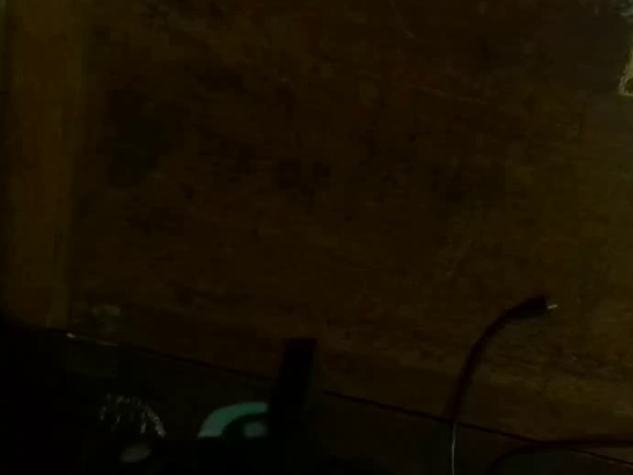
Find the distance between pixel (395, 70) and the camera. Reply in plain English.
From where the picture was taken, pixel (395, 70) is about 443 millimetres away.
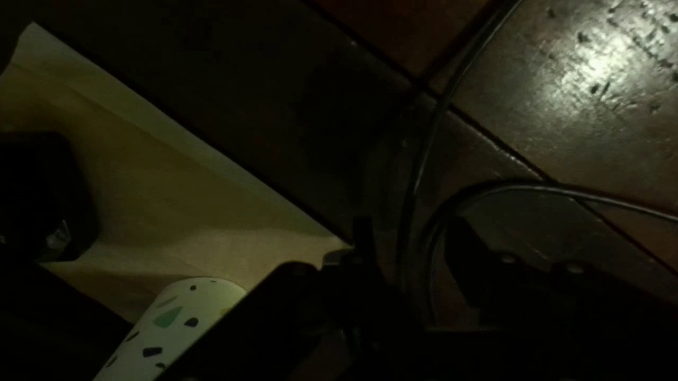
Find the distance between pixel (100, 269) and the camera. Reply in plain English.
From where the picture was taken, pixel (100, 269) is about 197 millimetres away.
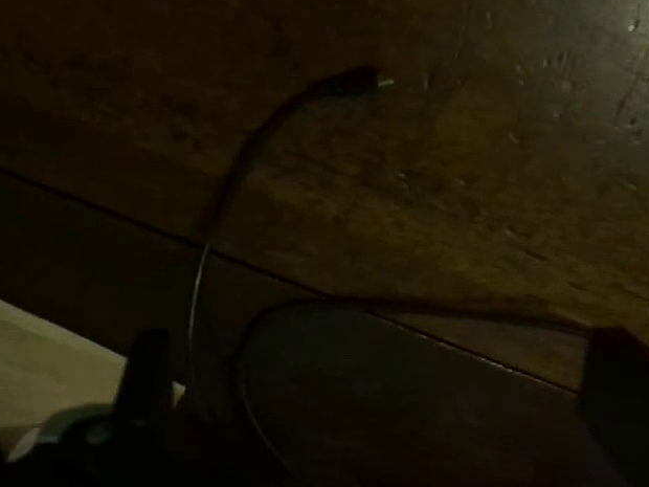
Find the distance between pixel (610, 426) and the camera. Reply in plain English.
From where the picture was taken, pixel (610, 426) is about 156 millimetres away.
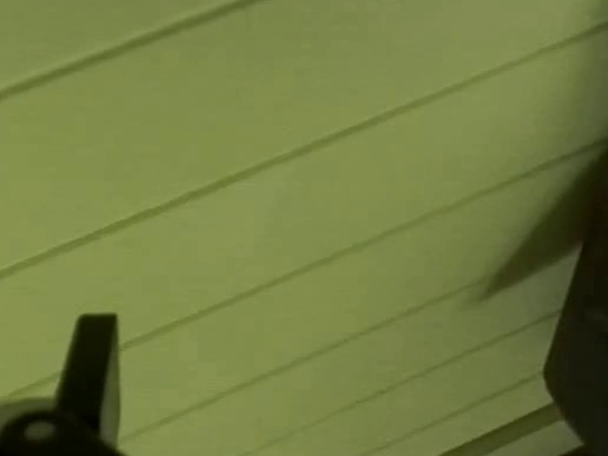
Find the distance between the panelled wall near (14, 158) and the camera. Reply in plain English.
From where the picture was taken, the panelled wall near (14, 158) is about 304 millimetres away.
